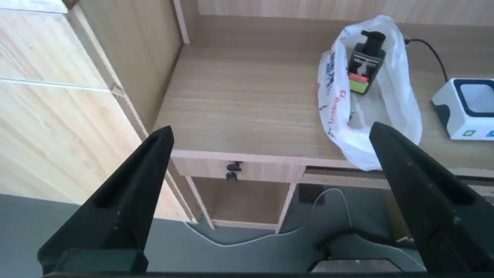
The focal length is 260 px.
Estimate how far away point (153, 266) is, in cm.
104.7
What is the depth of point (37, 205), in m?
1.221
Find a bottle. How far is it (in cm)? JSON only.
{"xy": [366, 61], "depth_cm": 50.6}
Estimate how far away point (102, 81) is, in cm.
41.7
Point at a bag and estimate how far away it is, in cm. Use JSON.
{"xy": [343, 109], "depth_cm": 43.0}
